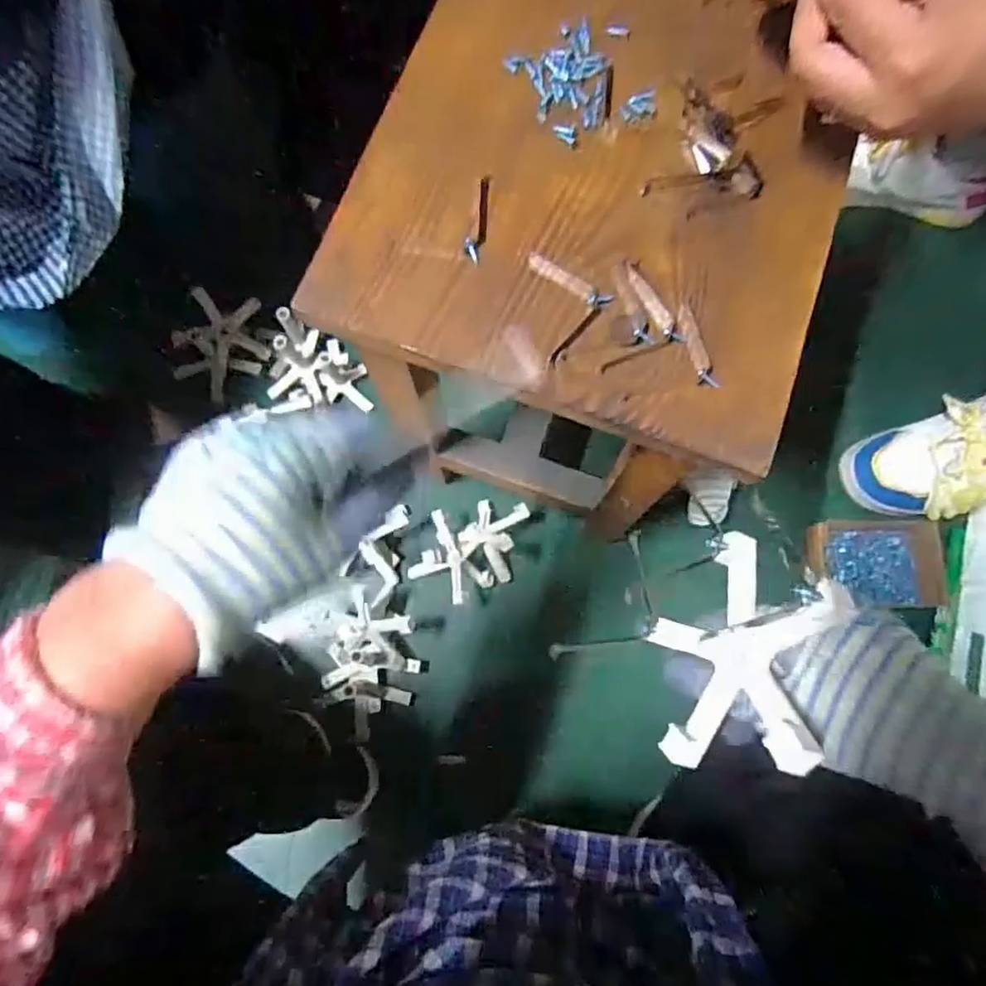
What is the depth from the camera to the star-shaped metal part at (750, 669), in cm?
29.6
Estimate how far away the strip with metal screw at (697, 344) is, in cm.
37.2
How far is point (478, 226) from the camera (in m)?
0.384
